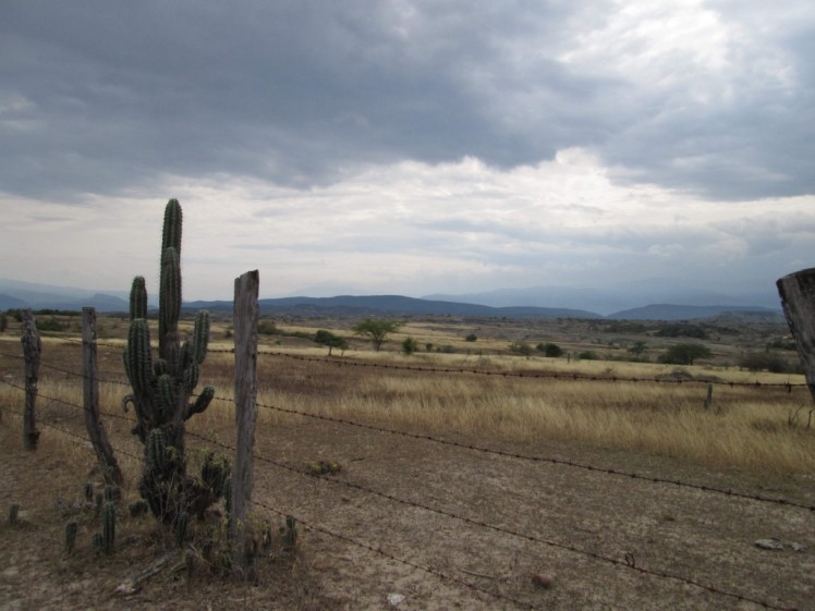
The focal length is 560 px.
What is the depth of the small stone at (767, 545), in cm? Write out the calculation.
Edge pixels: (753, 543), (783, 545)
Actual size ~ 33.5 cm
Apparent size = sqrt((783 - 753)**2 + (545 - 543)**2) = 30 px
Depth = focal length * actual size / apparent size = 560 * 33.5 / 30 = 625.3 cm
